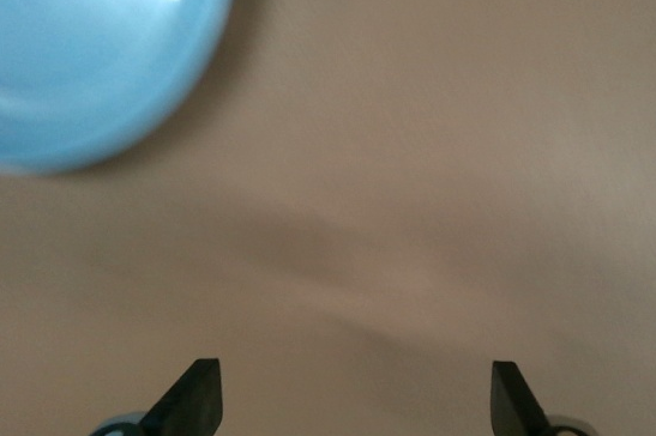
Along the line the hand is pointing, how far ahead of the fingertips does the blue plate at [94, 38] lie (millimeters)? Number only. 51
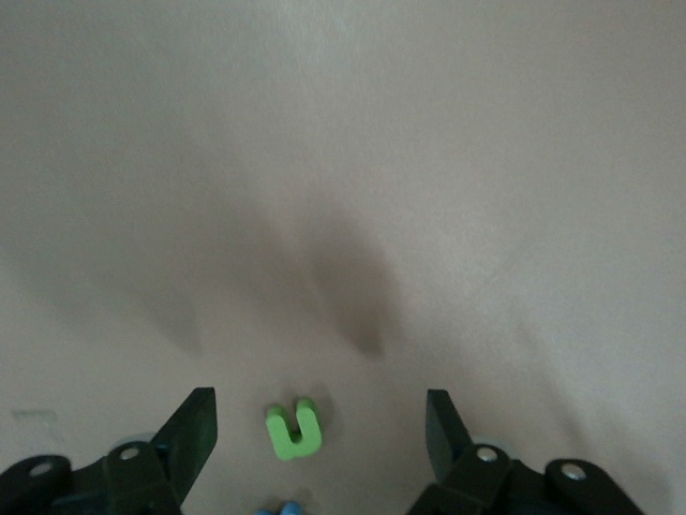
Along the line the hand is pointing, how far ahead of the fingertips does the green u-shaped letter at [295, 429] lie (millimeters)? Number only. 33
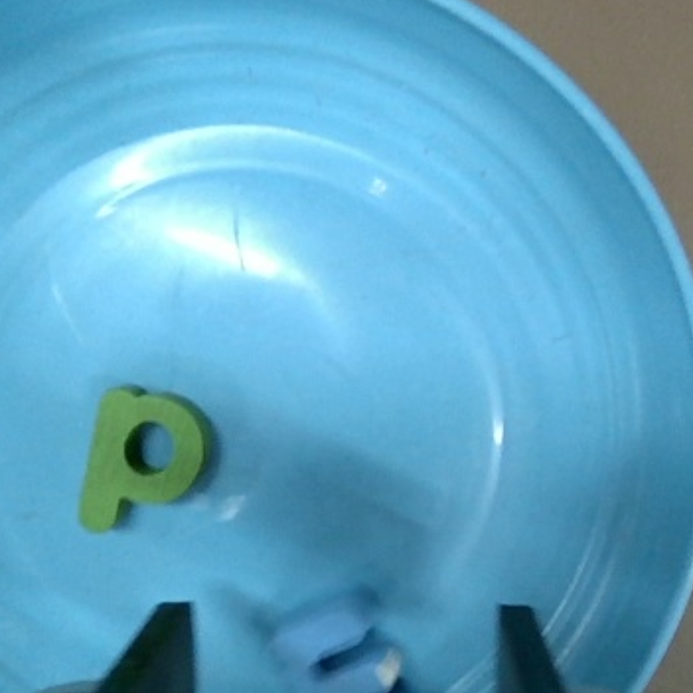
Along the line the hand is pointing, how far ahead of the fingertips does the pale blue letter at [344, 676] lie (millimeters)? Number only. 6
